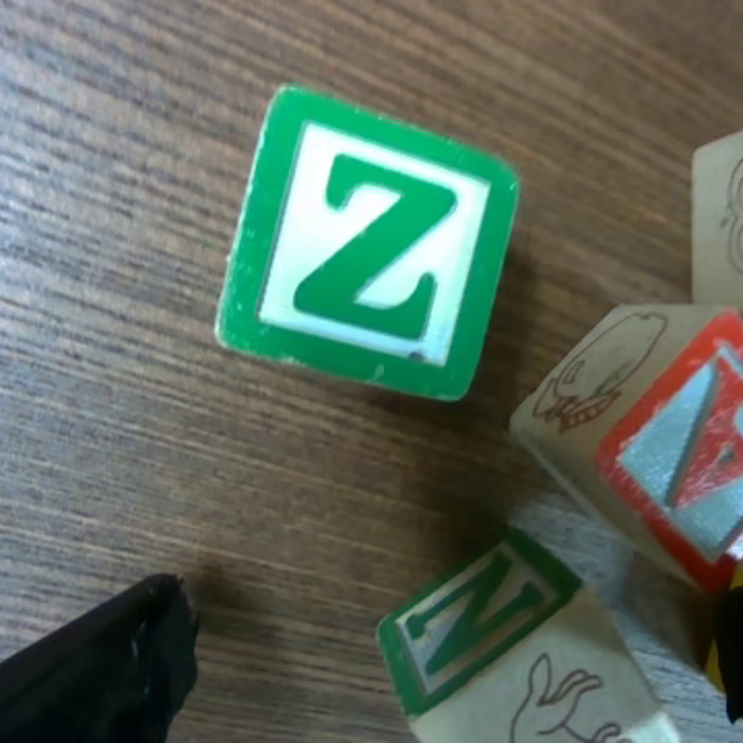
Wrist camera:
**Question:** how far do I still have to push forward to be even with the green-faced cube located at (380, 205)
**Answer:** 0.3 inches

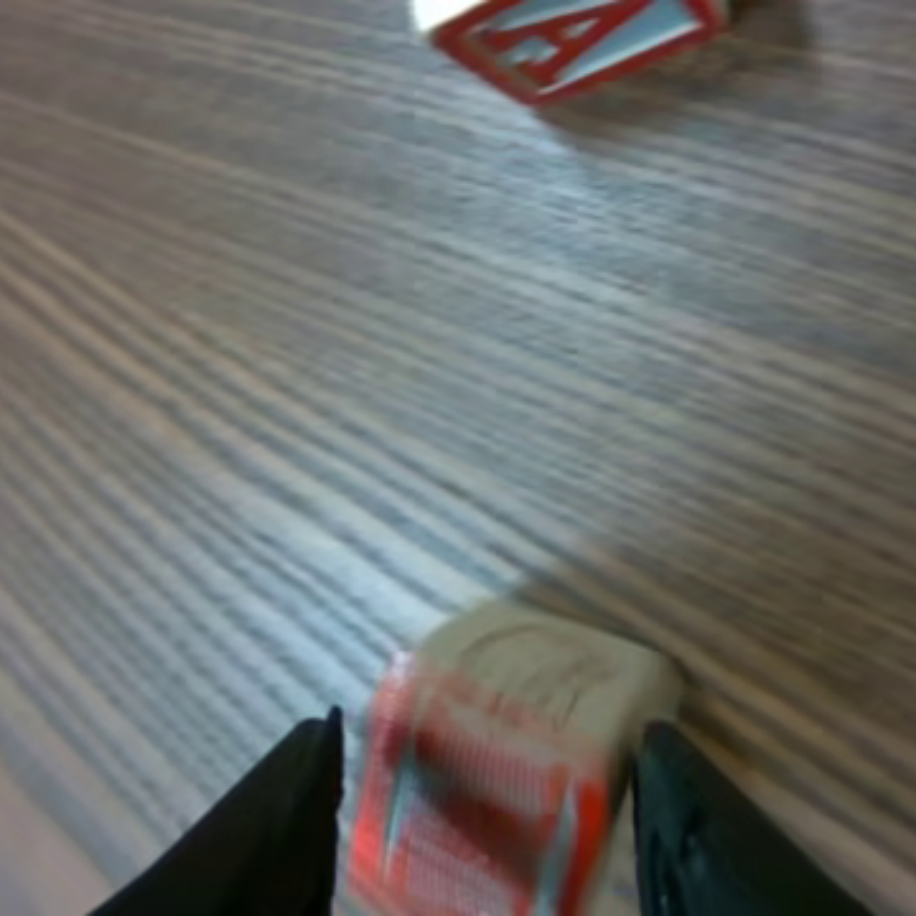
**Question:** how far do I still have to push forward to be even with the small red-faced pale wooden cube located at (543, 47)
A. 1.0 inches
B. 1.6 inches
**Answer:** B

